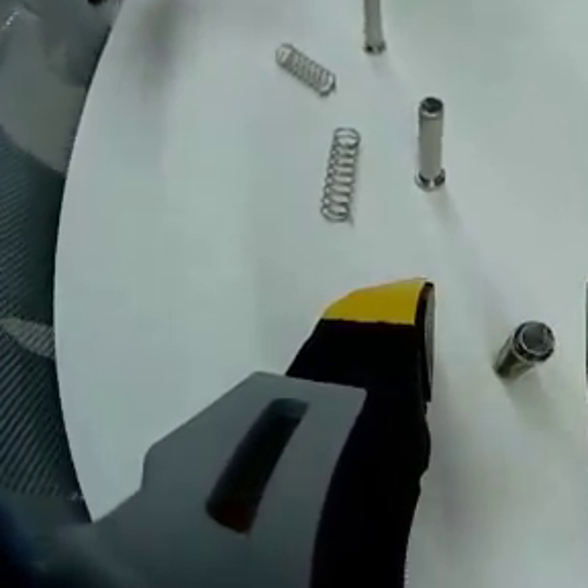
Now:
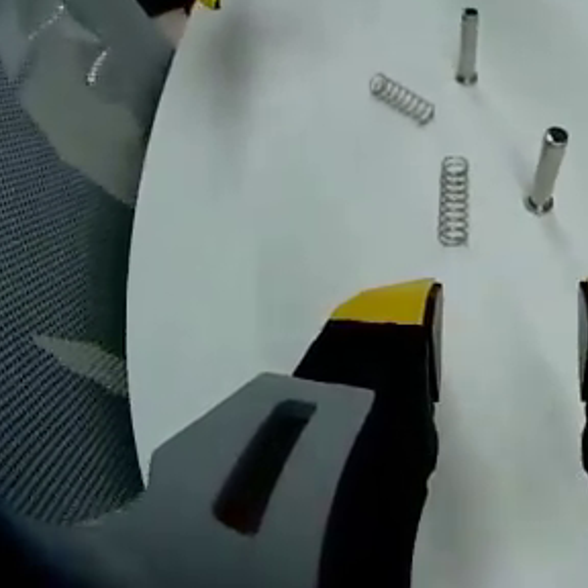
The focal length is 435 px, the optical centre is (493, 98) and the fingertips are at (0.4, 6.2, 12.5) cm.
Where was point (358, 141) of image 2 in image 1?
[265, 115]
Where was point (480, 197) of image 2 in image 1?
[369, 170]
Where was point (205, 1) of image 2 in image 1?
out of view
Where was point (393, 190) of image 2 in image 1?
[286, 163]
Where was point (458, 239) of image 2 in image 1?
[342, 215]
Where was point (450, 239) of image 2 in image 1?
[334, 214]
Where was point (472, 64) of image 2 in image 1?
[379, 32]
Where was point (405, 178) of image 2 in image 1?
[301, 151]
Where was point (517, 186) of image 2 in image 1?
[411, 160]
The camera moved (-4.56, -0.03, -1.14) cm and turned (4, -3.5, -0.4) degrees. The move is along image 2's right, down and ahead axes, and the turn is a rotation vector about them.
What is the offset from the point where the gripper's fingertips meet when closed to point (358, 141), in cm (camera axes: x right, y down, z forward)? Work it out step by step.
Same point in image 1: (265, 115)
Lens distortion: too large to triangulate
Depth ≈ 26.5 cm
Right of the camera ≈ -8.6 cm
Down from the camera ≈ 2.7 cm
From the fingertips = (right, down, depth) - fingertips = (-8.6, 2.7, 26.5) - (0.4, 6.2, 12.5) = (-9.0, -3.5, 14.0) cm
Would closing now pinch that exact spot? no
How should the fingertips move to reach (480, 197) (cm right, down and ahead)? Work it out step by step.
Same point in image 1: (369, 170)
Lens distortion: small
With the camera's turn undone = (369, 170) rotated by (-4, 3.5, 0.4) degrees = (395, 199)
Parallax in x = 395 - 480 = -85 px
Pixels from centre = 395 - 493 = -98 px
Depth = (focal length · move right - pixels from centre · move ahead) / parallax = (435 · (-4.56) - (-98) · (-1.14)) / (-85) = (-1983.6 - 111.72) / (-85) = -2095.32 / (-85) = 24.7 cm
Right of the camera = (x - centre x) · depth / focal length = (480 - 493) · 24.7 / 435 = -0.7 cm
Down from the camera = (y - centre y) · depth / focal length = (197 - 98) · 24.7 / 435 = 5.6 cm
From the fingertips = (right, down, depth) - fingertips = (-0.7, 5.6, 24.7) - (0.4, 6.2, 12.5) = (-1.1, -0.6, 12.2) cm
Would closing now pinch that exact spot? no
